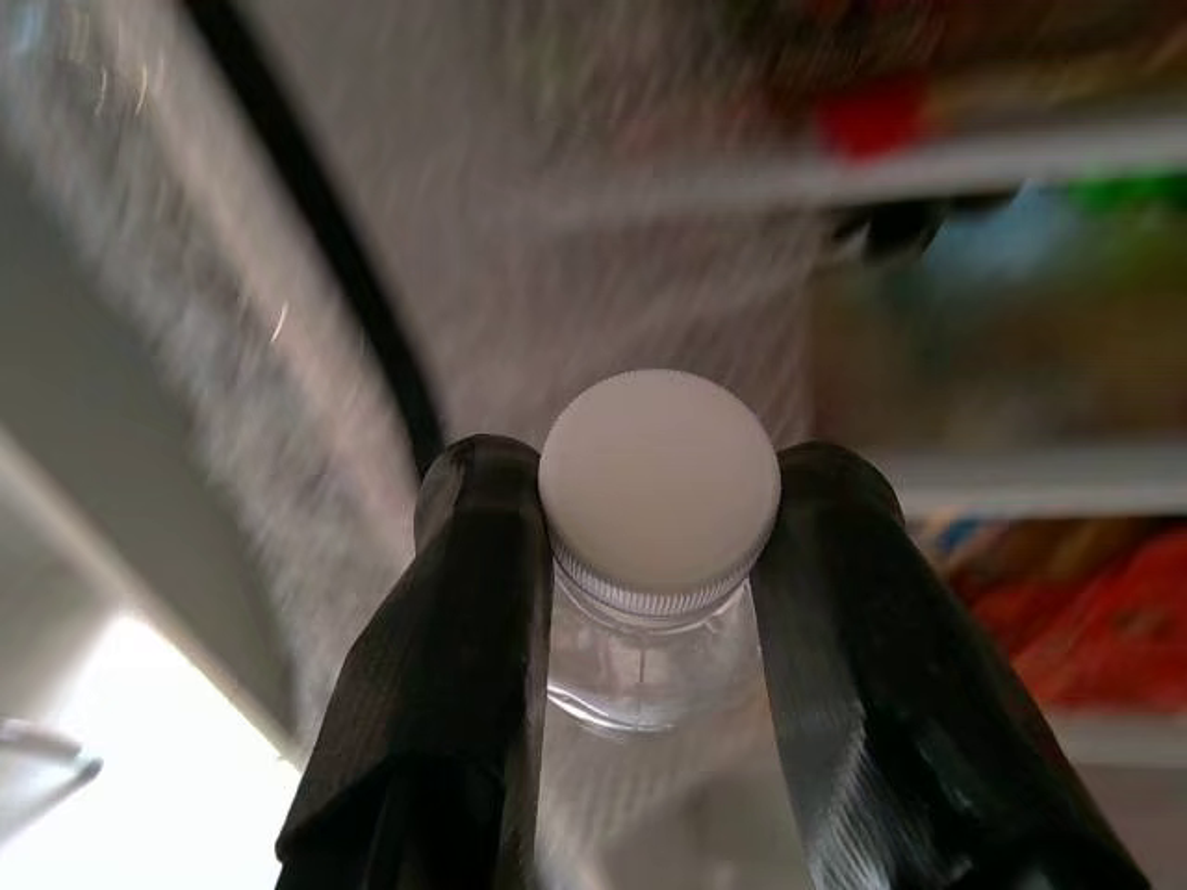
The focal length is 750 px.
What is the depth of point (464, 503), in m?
0.081
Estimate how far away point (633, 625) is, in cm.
9.1
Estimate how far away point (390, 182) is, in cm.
15.7
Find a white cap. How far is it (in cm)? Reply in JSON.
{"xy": [657, 464], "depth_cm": 8.7}
